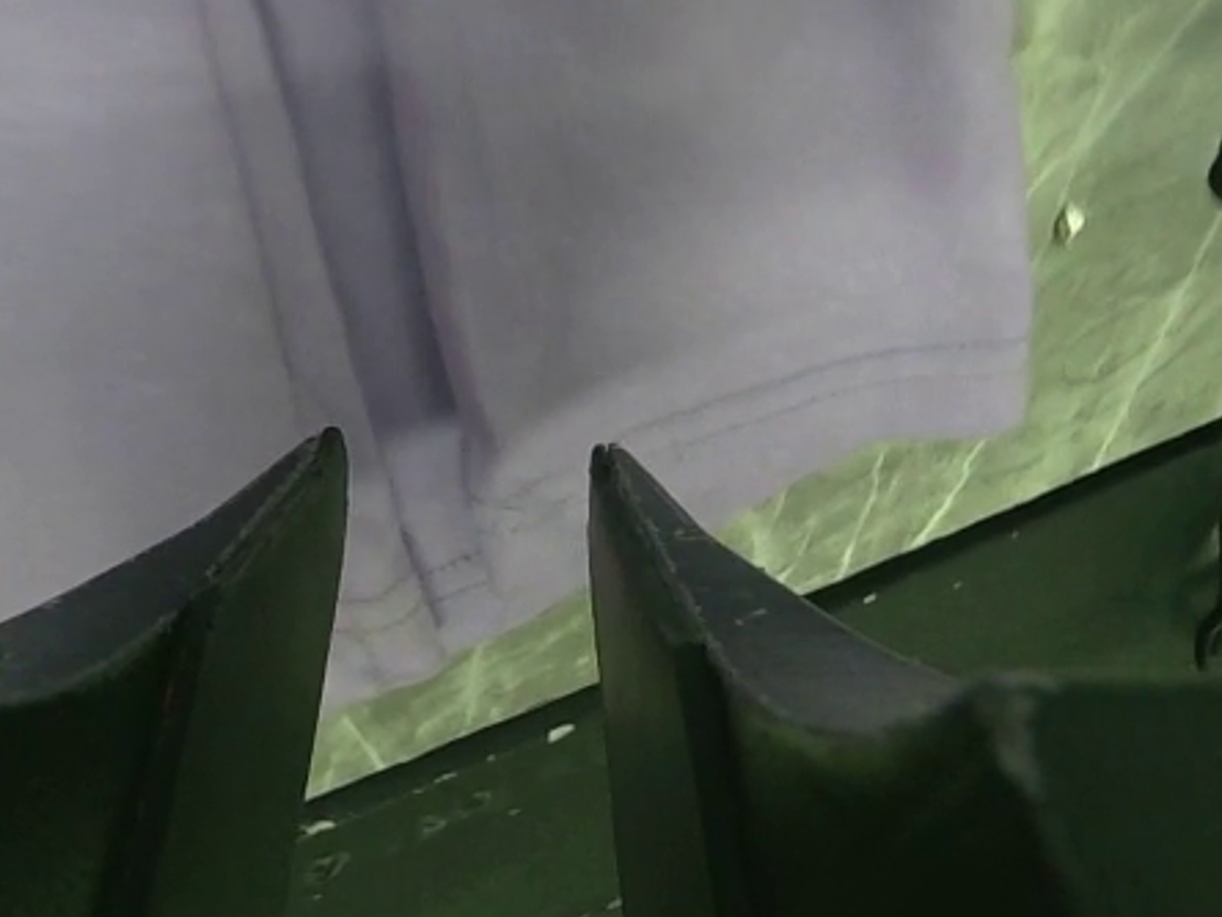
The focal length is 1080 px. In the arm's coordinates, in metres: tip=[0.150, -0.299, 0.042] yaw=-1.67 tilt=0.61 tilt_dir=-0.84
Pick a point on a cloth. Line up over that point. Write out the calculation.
Cloth: at (166, 70)
Where the gripper would land: (393, 372)
Gap right in the picture ≈ -0.029 m
Gap up in the picture ≈ 0.051 m
Picture right, in the arm's axes = (cos(yaw), sin(yaw)) = (cos(-1.67), sin(-1.67)) = (-0.099, -0.995)
Picture up, in the arm's axes = (-sin(yaw), cos(yaw)) = (0.995, -0.099)
Move = gap right × picture right + gap up × picture up = -0.029 × (-0.099, -0.995) + 0.051 × (0.995, -0.099) = (0.054, 0.024) m
New position = tip + move = (0.150, -0.299) + (0.054, 0.024) = (0.204, -0.275) m
Length of the move = √(0.054² + 0.024²) = 0.059 m
Already lined up (within 0.02 m)? 0.059 ≥ 0.02, so no
